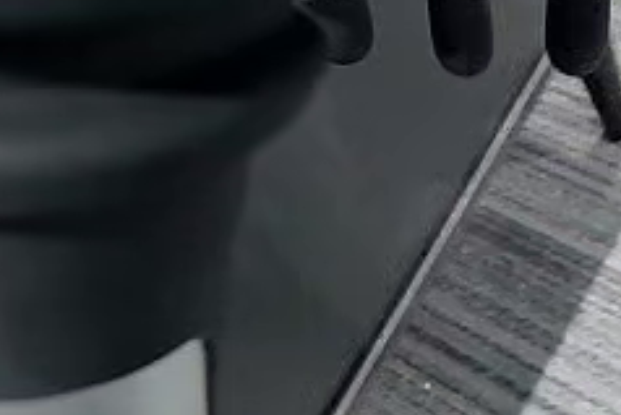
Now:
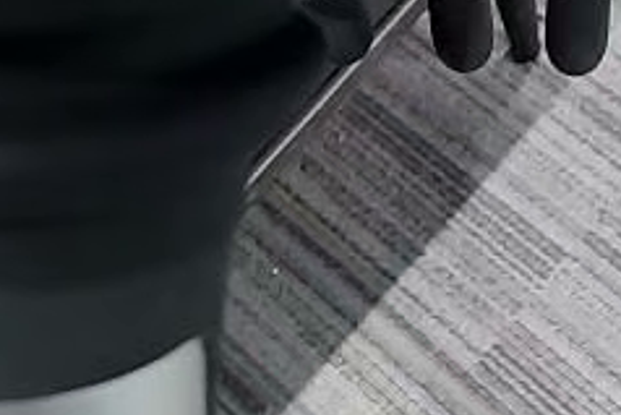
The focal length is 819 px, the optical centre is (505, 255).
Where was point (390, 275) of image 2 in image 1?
[536, 368]
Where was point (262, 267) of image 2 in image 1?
[413, 385]
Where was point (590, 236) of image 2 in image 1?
out of view
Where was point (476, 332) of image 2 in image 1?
out of view
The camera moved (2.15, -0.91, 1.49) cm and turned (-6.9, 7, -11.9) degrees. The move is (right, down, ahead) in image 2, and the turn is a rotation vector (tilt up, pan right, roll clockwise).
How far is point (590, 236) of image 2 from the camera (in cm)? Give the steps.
Same point in image 1: out of view, so can't triangulate
Depth by eye ≈ 59.8 cm
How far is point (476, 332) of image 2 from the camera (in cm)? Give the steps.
Same point in image 1: out of view, so can't triangulate
Depth by eye ≈ 59.1 cm
